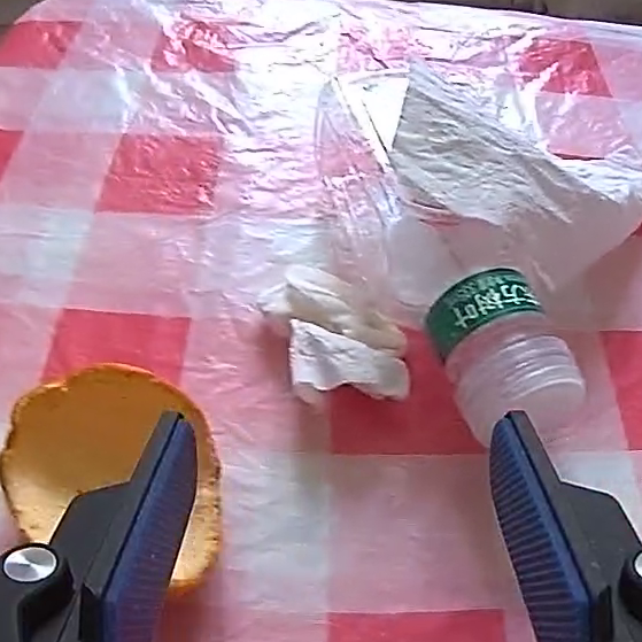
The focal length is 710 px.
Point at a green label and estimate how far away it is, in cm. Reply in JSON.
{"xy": [479, 298], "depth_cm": 22.4}
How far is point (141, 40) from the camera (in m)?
0.40
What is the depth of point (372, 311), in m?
0.27
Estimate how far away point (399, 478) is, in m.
0.23
